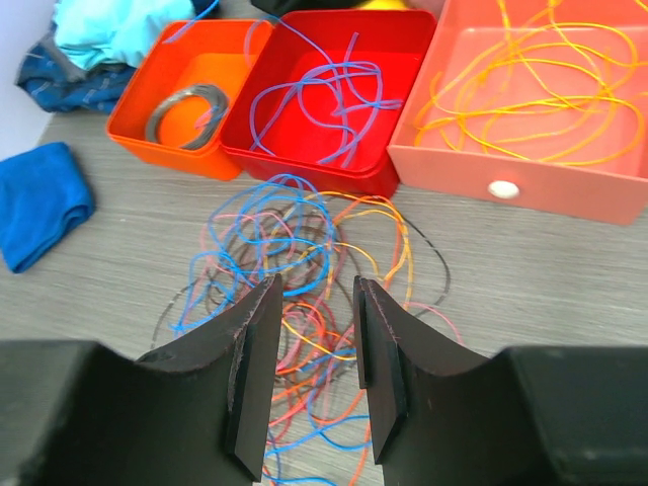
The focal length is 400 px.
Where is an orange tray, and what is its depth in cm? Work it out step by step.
Location: (208, 55)
Edges: (169, 168), (202, 20)
Size in the image = √((202 - 169)² + (168 - 20)²) = 152 px
True size ≈ 19.7 cm
Distance = focal length · true size / size in the image = 400 · 19.7 / 152 = 51.8 cm
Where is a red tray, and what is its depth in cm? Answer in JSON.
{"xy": [395, 37], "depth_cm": 41.9}
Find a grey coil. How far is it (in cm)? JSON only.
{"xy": [213, 93], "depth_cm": 51.5}
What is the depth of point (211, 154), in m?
0.414
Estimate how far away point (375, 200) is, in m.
0.380
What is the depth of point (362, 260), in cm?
36.4
